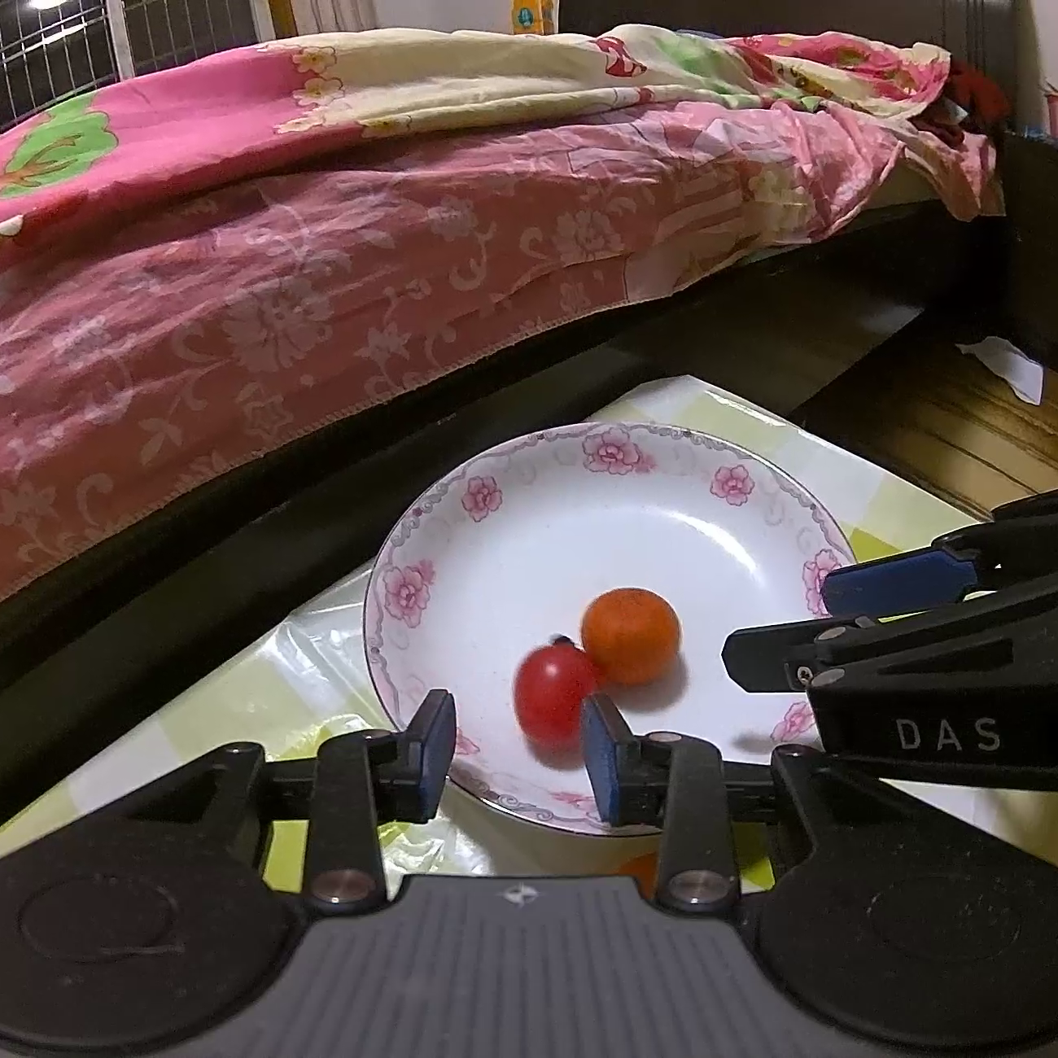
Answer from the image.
Is the orange mandarin narrow enough for a parallel gripper with a 0.053 meters stroke?
A) No B) Yes
Answer: B)
In camera-relative terms, what left/right, up/down and forward/back movement carries the red tomato at <553, 706> to the position of the orange mandarin at <631, 637>?
A) 0.026 meters to the left; 0.020 meters up; 0.012 meters forward B) 0.026 meters to the right; 0.020 meters down; 0.012 meters forward C) 0.026 meters to the left; 0.020 meters down; 0.012 meters forward D) 0.026 meters to the right; 0.020 meters up; 0.012 meters forward
Answer: D)
